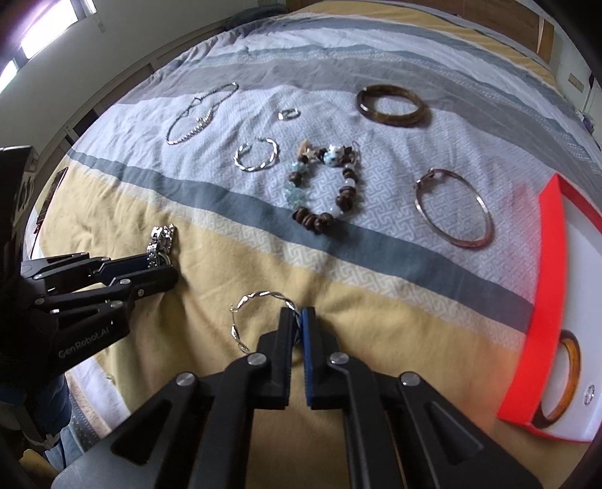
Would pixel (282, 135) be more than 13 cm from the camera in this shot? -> Yes
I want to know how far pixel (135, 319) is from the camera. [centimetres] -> In camera coordinates, pixel (135, 319) has a depth of 13.7 cm.
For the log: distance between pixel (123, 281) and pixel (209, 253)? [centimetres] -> The Euclidean distance from pixel (123, 281) to pixel (209, 253) measures 6.5 cm.
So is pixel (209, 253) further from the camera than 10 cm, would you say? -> Yes
